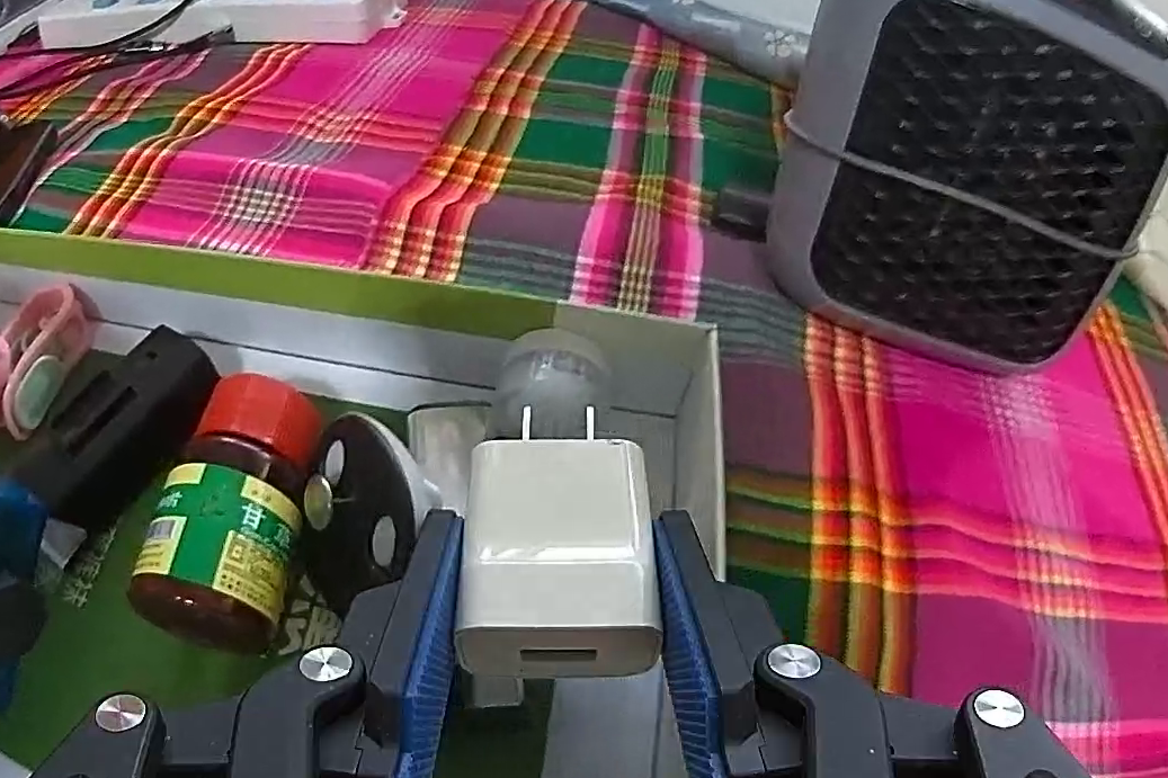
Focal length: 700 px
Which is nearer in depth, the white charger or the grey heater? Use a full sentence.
Looking at the white charger and the grey heater, the camera sits closer to the white charger.
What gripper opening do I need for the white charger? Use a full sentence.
In reality, the white charger is 3 cm wide.
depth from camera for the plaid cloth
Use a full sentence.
The z-distance from the camera to the plaid cloth is 16 cm.
